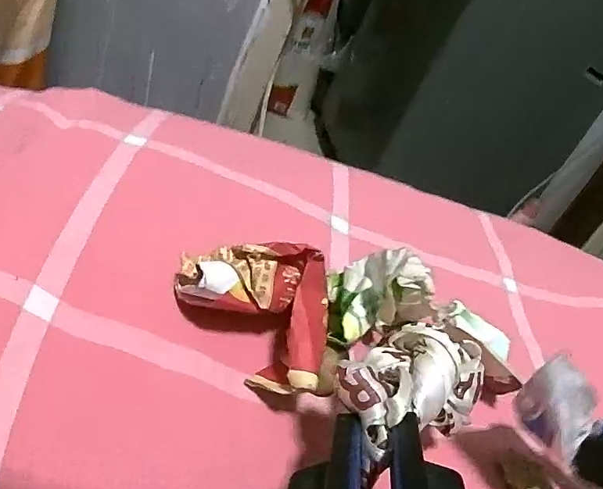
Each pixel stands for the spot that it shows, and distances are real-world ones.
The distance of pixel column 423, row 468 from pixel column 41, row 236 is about 135 millimeters.
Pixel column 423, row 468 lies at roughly 88 millimeters from the camera.
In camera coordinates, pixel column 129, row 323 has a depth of 140 millimeters.
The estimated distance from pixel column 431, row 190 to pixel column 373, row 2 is 600 millimeters.
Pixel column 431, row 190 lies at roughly 1115 millimeters from the camera.
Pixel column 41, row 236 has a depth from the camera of 145 millimeters.
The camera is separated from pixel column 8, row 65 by 314 millimeters.
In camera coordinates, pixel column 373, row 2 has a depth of 1253 millimeters.
